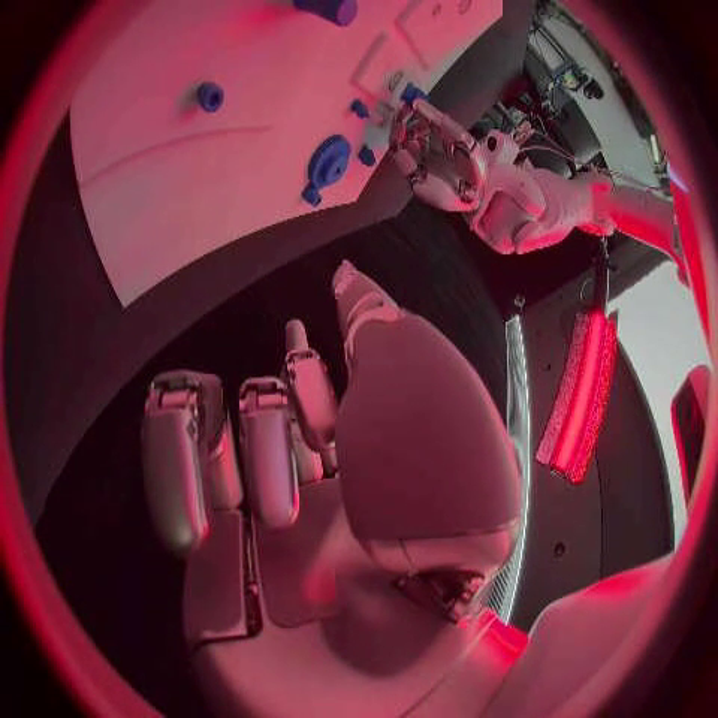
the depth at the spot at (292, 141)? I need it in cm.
14.7 cm
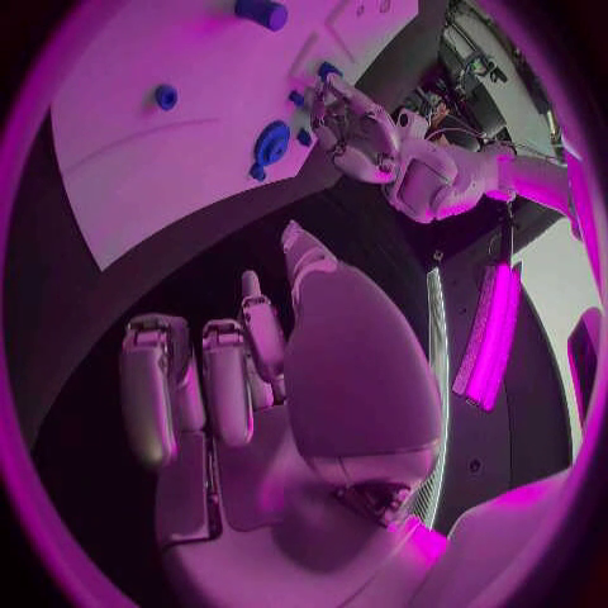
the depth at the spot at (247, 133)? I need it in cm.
16.6 cm
